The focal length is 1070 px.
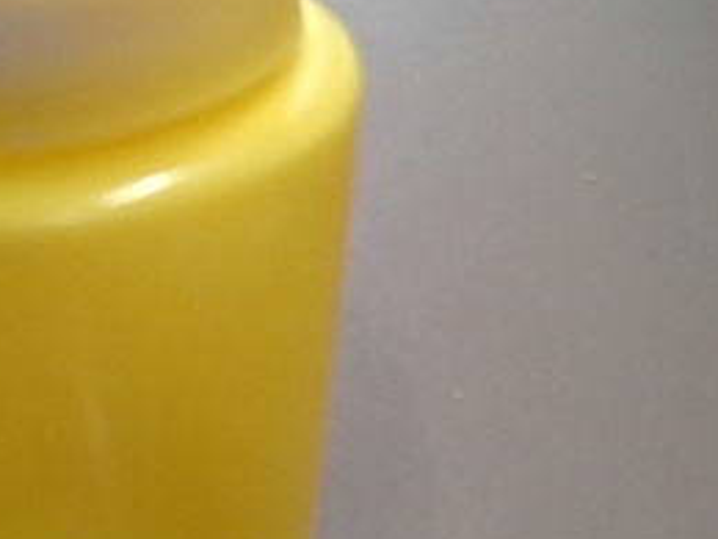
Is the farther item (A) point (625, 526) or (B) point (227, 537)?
(A) point (625, 526)

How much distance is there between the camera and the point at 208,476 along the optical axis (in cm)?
7.1

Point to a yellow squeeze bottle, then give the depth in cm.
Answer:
(56,404), 6.2 cm

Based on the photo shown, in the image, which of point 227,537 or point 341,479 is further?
point 341,479

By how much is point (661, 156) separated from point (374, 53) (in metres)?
0.106

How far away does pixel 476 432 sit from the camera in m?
0.256

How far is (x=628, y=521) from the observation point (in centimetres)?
24.0

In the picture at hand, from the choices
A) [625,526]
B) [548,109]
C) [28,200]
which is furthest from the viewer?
[548,109]

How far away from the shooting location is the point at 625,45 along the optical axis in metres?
0.418

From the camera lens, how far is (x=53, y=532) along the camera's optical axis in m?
0.067

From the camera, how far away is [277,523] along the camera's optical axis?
0.276ft

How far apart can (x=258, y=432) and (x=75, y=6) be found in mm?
31

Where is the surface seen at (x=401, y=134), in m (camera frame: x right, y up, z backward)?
(0.013, 0.043, -0.356)

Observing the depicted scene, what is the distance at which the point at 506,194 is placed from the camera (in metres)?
0.335

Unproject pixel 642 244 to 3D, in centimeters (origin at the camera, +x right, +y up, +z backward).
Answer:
(8.1, 0.6, -32.3)

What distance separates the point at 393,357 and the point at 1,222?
0.219m

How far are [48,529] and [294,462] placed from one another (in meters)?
0.023

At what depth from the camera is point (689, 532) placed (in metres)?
0.240
